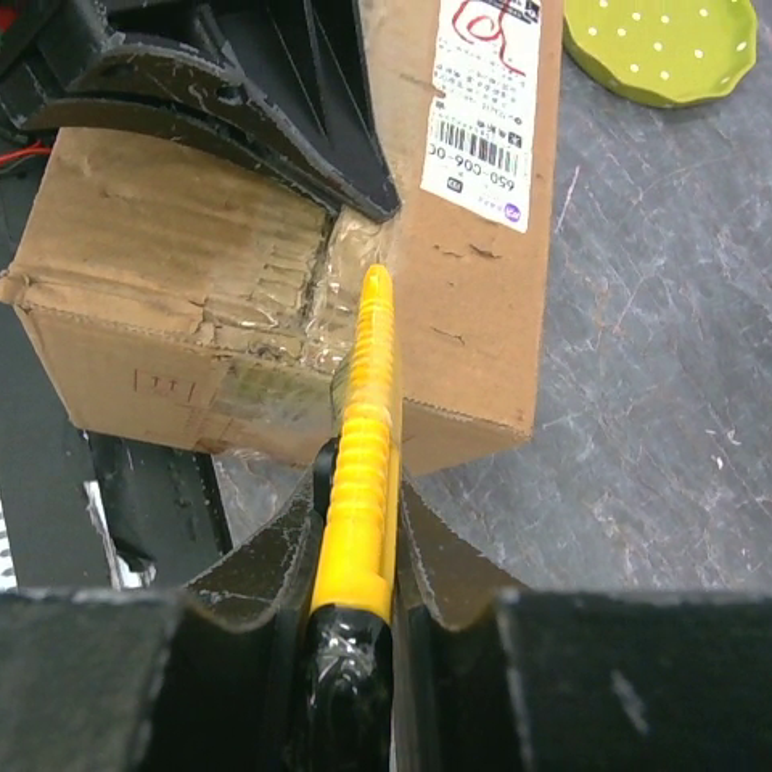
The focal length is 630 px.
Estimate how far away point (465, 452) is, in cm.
26.7
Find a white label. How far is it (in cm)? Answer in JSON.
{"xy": [489, 39], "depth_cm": 27.7}
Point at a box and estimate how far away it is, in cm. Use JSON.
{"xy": [182, 293], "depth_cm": 20.2}
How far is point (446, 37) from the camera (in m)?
0.268
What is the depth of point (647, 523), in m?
0.439
